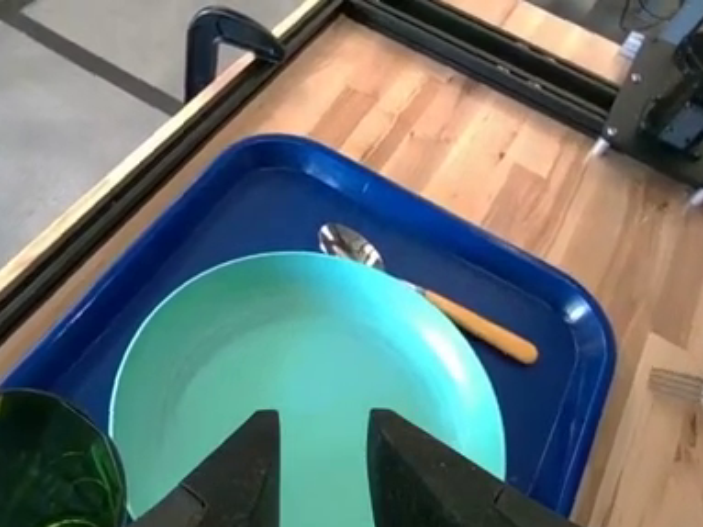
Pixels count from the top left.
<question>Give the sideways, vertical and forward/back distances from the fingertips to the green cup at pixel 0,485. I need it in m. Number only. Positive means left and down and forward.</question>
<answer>0.139, 0.104, 0.138</answer>
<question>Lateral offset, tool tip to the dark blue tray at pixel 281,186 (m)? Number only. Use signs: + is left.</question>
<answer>0.007</answer>
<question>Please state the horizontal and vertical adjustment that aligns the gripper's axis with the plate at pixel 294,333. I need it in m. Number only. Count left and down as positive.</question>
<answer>-0.002, 0.093</answer>
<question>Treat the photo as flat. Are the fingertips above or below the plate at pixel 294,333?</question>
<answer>below</answer>
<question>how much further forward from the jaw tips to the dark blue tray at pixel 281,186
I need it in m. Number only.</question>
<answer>0.441</answer>
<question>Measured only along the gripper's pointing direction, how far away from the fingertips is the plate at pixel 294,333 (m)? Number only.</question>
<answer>0.318</answer>
